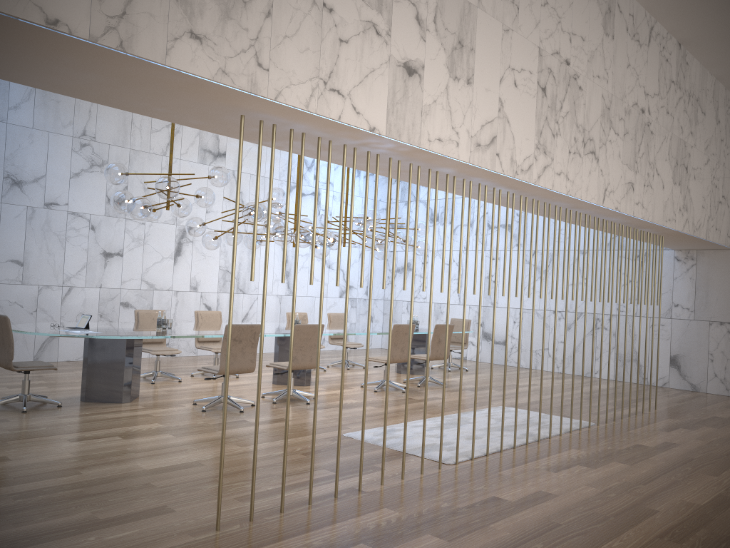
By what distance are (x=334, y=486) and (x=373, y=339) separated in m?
11.4

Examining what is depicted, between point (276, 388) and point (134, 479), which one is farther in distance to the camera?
point (276, 388)

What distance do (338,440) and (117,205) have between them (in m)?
4.56

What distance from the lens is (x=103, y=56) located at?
3.04 metres

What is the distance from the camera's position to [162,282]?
38.7 feet

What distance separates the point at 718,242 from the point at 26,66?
9.96 meters

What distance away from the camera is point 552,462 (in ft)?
18.6

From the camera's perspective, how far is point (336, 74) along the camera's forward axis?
3942 mm

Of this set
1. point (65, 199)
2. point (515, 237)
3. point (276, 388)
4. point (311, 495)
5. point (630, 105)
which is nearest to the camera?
point (311, 495)

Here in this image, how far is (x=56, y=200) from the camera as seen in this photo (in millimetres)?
10399

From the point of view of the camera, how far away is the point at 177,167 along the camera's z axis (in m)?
12.0

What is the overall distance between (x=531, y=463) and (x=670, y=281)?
7.32 meters

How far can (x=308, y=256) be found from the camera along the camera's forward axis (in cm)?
1438

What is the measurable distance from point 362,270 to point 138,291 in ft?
26.4

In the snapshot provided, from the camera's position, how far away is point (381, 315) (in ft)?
53.2

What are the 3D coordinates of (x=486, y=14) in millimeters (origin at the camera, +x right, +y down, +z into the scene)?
(987, -2103, 5132)

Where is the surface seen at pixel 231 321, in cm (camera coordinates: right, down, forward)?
(-79, 28, 373)

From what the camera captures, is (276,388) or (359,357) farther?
(359,357)

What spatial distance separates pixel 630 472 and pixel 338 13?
4.44 metres

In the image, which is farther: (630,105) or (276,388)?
(276,388)

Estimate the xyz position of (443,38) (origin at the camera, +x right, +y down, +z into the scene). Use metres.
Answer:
(0.59, -1.76, 4.73)

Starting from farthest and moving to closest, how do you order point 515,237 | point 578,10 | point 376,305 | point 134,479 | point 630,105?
point 376,305 → point 515,237 → point 630,105 → point 578,10 → point 134,479

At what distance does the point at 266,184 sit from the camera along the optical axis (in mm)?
13485
